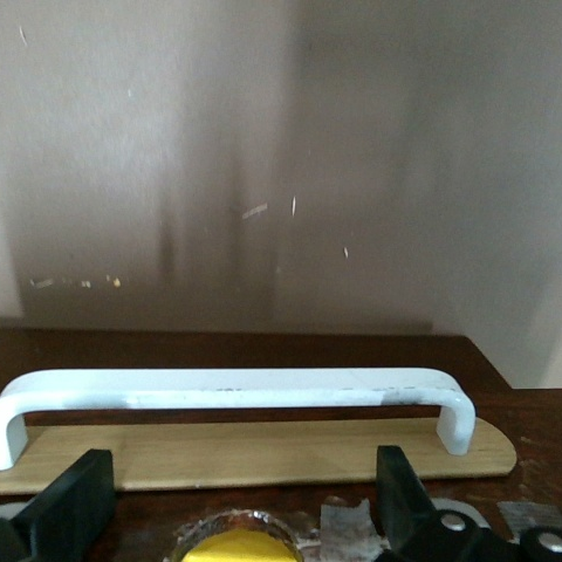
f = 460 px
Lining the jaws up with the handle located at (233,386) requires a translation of 3 mm left and 29 mm up.
